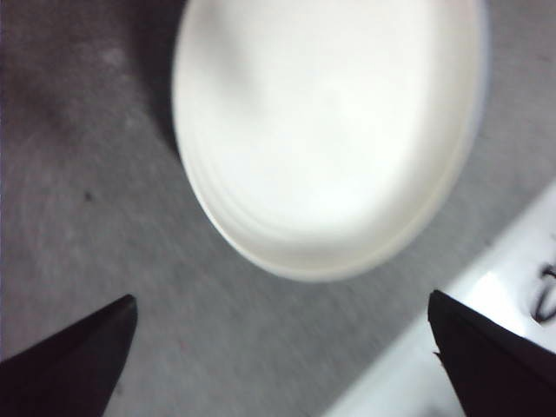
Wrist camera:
> Depth reading at the white plate at (326, 130)? Report lengths in meters.
0.234 m or so.
> Do we move right or left to line up with the white plate at (326, 130)?
Pretty sure it's right.
> gripper cam: up or down to line up with the white plate at (326, 130)?
Direction: up.
